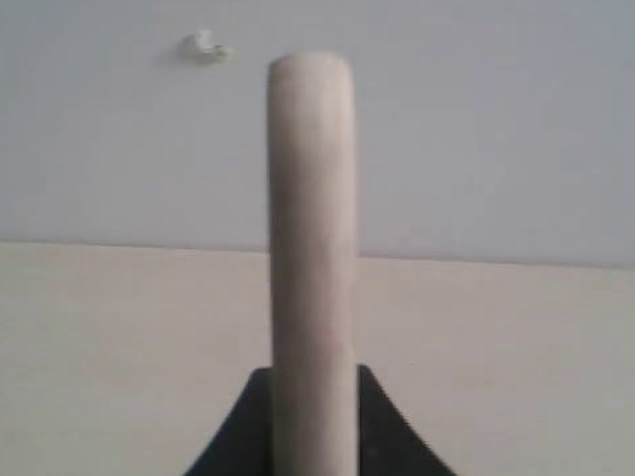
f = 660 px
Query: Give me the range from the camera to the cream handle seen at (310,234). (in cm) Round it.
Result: About 7 cm
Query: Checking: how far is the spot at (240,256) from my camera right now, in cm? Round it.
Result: About 40 cm
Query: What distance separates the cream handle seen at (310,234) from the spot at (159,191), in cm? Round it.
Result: About 32 cm
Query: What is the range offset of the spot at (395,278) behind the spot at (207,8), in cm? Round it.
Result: About 7 cm
